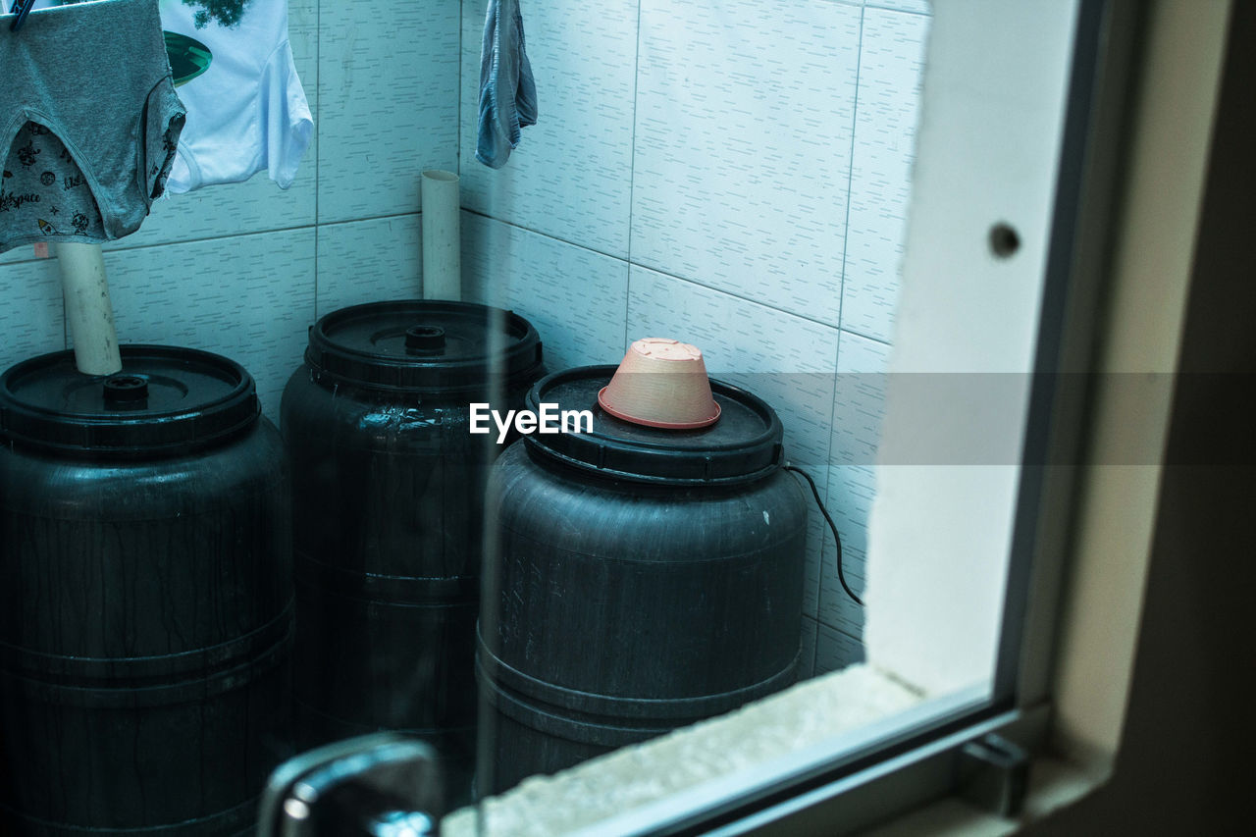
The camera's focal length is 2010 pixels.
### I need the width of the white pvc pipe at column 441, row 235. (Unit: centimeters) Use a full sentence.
The estimated width of the white pvc pipe at column 441, row 235 is 8 cm.

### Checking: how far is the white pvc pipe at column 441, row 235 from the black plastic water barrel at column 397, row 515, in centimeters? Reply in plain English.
Straight-line distance, the white pvc pipe at column 441, row 235 to the black plastic water barrel at column 397, row 515: 76 cm.

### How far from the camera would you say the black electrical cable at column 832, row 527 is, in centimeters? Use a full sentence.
The black electrical cable at column 832, row 527 lies at roughly 349 cm from the camera.

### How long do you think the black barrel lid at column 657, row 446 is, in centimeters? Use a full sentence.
The actual length of the black barrel lid at column 657, row 446 is close to 41 cm.

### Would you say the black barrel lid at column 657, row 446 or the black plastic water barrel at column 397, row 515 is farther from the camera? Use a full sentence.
When the black barrel lid at column 657, row 446 and the black plastic water barrel at column 397, row 515 are compared by camera distance, the farther is the black plastic water barrel.

